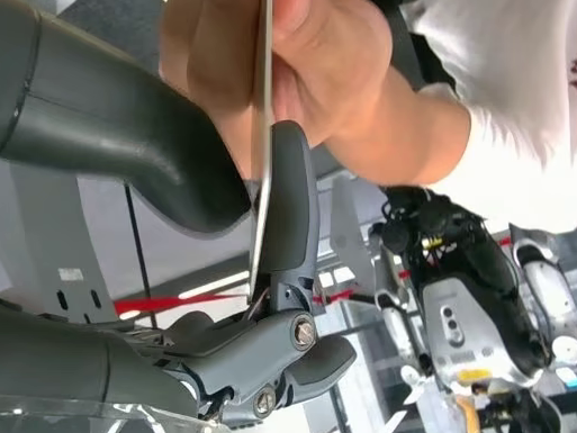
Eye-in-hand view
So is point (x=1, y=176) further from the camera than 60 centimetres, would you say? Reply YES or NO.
YES

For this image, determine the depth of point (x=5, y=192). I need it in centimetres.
106

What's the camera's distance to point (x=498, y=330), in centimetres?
160

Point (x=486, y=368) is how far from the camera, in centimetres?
159

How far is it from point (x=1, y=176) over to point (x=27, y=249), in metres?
0.20

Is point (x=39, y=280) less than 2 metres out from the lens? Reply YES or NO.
YES

